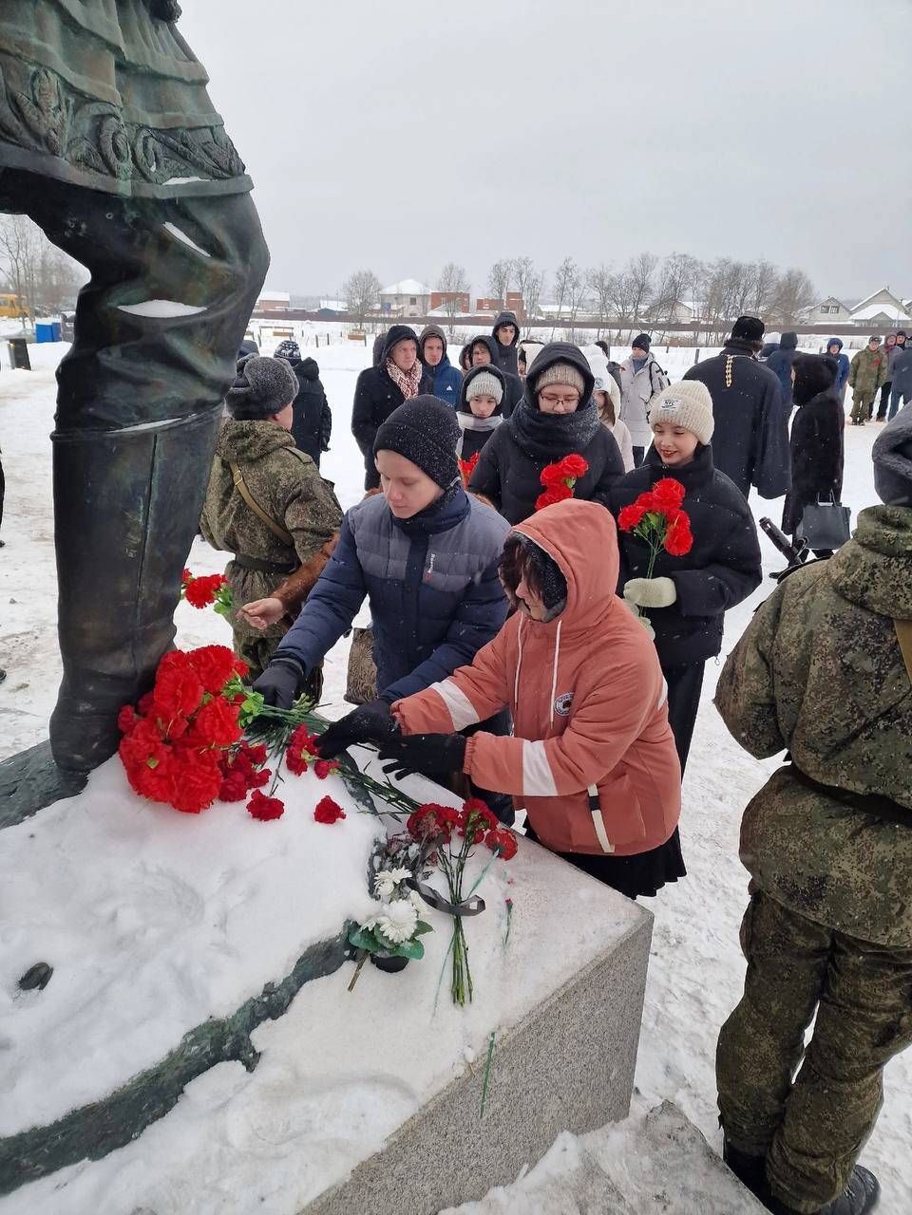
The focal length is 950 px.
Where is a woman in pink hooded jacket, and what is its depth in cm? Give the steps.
Pixel: (563, 707)
Edge pixels: (523, 525), (607, 882)
Apparent size = sqrt((607 - 523)^2 + (882 - 525)^2) = 367 px
Real size ≈ 88.5 cm
Depth = focal length * real size / apparent size = 950 * 88.5 / 367 = 229.1 cm
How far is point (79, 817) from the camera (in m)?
1.935
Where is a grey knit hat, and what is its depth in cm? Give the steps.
Pixel: (685, 408)
Edge pixels: (655, 396), (714, 421)
Apparent size = sqrt((714 - 655)^2 + (421 - 396)^2) = 64 px
Real size ≈ 22.3 cm
Depth = focal length * real size / apparent size = 950 * 22.3 / 64 = 331.0 cm
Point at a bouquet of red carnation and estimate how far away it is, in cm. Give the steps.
Pixel: (451, 858)
Edge pixels: (461, 1003), (464, 805)
Apparent size = sqrt((464 - 461)^2 + (1003 - 805)^2) = 198 px
Real size ≈ 45.5 cm
Depth = focal length * real size / apparent size = 950 * 45.5 / 198 = 218.3 cm
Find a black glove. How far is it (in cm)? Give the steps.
Pixel: (424, 754)
Edge pixels: (381, 758), (465, 750)
Apparent size = sqrt((465 - 381)^2 + (758 - 750)^2) = 84 px
Real size ≈ 20.1 cm
Depth = focal length * real size / apparent size = 950 * 20.1 / 84 = 227.3 cm
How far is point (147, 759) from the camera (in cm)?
187.5
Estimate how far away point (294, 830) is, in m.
2.004
